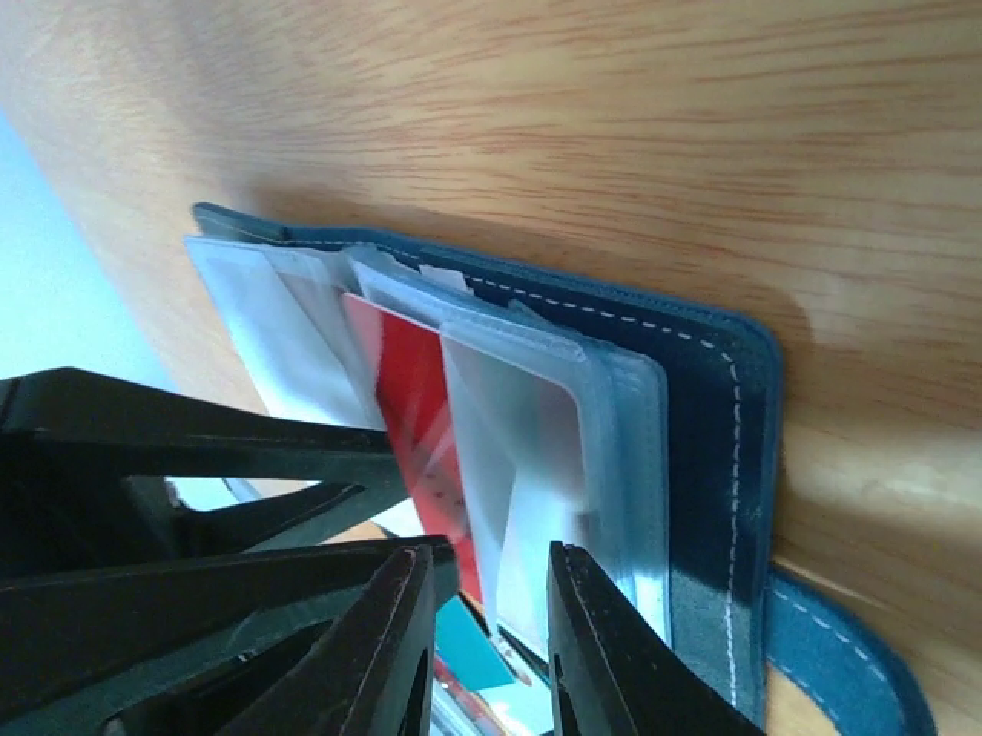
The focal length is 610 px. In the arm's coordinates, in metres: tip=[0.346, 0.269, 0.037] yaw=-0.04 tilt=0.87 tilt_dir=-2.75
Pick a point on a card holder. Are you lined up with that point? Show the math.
Card holder: at (717, 356)
Spot straight below the gripper: (546, 529)
Gap right in the image ≈ 0.013 m
Gap up in the image ≈ 0.045 m
Image right, in the arm's axes = (cos(yaw), sin(yaw)) = (cos(-0.04), sin(-0.04)) = (0.999, -0.040)
Image up, in the arm's axes = (-sin(yaw), cos(yaw)) = (0.040, 0.999)
Move = gap right × image right + gap up × image up = 0.013 × (0.999, -0.040) + 0.045 × (0.040, 0.999) = (0.015, 0.044) m
New position = tip + move = (0.346, 0.269) + (0.015, 0.044) = (0.361, 0.313) m
Length of the move = √(0.015² + 0.044²) = 0.046 m
Lined up (within 0.02 m)? 0.046 ≥ 0.02, so no
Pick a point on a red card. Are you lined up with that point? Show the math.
Red card: at (401, 348)
Spot straight below the gripper: (546, 529)
Gap right in the image ≈ -0.039 m
Gap up in the image ≈ 0.014 m
Image right, in the arm's axes = (cos(yaw), sin(yaw)) = (cos(-0.04), sin(-0.04)) = (0.999, -0.040)
Image up, in the arm's axes = (-sin(yaw), cos(yaw)) = (0.040, 0.999)
Move = gap right × image right + gap up × image up = -0.039 × (0.999, -0.040) + 0.014 × (0.040, 0.999) = (-0.038, 0.016) m
New position = tip + move = (0.346, 0.269) + (-0.038, 0.016) = (0.308, 0.285) m
Length of the move = √((-0.038)² + 0.016²) = 0.041 m
Lined up (within 0.02 m)? 0.041 ≥ 0.02, so no
